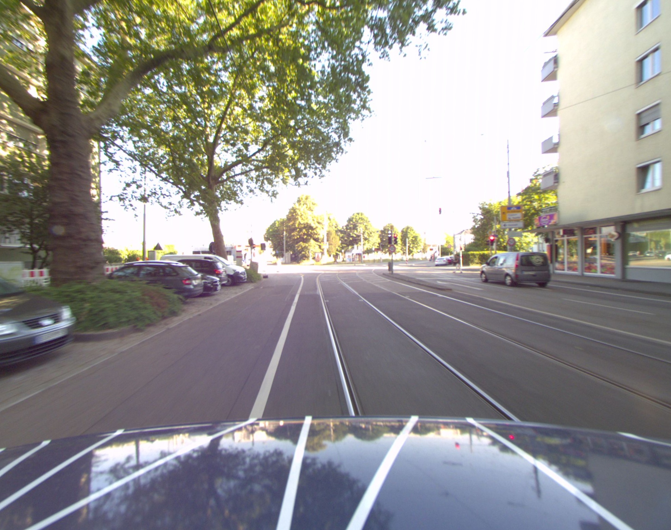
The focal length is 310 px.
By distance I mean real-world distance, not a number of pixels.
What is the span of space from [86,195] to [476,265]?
45177 mm

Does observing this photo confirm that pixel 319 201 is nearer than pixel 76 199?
No

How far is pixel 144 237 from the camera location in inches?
1045

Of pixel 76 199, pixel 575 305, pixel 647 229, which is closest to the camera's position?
pixel 76 199

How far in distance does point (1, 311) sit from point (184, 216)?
17.1 metres

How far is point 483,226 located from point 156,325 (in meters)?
49.6

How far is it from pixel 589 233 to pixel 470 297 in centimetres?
1261

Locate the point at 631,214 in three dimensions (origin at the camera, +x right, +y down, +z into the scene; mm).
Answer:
(15213, -2677, 17763)

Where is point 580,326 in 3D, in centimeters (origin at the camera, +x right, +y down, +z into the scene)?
(604, 152, 846)

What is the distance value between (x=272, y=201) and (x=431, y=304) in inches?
826

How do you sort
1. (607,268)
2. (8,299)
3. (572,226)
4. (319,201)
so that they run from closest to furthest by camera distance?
1. (8,299)
2. (607,268)
3. (572,226)
4. (319,201)

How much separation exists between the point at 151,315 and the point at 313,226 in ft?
193

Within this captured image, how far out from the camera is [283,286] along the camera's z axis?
18264 millimetres

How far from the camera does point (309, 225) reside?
65823mm

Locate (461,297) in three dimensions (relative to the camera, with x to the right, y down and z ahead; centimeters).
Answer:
(525, 136, 1399)

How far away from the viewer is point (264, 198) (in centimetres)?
2991

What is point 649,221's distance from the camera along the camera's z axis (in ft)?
51.0

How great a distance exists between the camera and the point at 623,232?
18.5 m

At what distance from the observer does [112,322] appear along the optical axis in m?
6.40

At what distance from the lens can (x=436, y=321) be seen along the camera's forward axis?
28.5 feet

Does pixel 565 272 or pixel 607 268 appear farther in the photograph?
pixel 565 272

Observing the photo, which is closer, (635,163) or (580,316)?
(580,316)

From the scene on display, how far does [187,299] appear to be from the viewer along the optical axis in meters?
10.3
